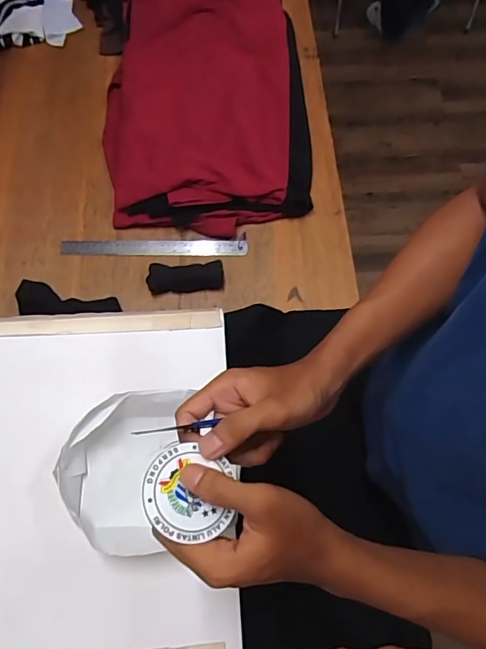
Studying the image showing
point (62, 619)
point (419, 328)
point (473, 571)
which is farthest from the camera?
point (62, 619)

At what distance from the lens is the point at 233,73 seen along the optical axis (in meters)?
0.924

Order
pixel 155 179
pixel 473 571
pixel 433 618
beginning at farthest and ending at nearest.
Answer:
pixel 155 179, pixel 473 571, pixel 433 618

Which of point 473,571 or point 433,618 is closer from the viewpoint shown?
point 433,618

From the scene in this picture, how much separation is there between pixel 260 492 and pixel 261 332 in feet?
1.356

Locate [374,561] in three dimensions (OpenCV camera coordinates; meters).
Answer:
(0.093, 0.167, 0.326)

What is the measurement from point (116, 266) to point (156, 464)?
53.7 centimetres

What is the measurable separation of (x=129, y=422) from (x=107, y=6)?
89.6 centimetres

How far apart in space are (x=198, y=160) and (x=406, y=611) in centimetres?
72.2

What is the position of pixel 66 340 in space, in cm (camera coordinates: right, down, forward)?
(-22.1, 2.0, 58.2)

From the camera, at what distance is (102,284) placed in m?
0.799

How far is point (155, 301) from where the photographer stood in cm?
79.2

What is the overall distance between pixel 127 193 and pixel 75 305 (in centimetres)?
21.4

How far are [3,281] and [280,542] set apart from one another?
68.2 centimetres

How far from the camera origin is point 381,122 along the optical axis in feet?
6.409

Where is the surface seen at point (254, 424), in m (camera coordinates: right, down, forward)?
(0.009, 0.073, 0.336)

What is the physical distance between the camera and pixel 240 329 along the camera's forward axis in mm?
708

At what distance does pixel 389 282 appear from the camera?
16.46 inches

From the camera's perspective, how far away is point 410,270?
41.9 centimetres

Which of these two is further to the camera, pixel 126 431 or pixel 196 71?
pixel 196 71

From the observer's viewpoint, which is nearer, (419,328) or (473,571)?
(473,571)

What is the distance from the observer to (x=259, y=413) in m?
0.340

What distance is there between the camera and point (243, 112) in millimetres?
902
